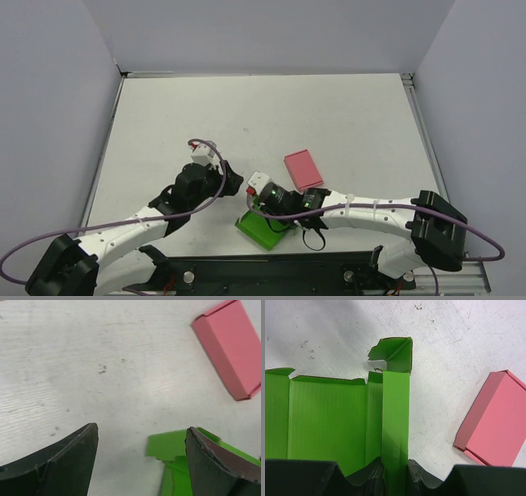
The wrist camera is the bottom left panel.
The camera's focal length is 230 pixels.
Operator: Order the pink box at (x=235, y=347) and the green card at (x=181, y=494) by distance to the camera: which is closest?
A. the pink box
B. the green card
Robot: B
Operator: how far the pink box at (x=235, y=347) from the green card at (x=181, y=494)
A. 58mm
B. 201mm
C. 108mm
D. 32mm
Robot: B
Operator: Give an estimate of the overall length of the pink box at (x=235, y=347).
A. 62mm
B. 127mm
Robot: B
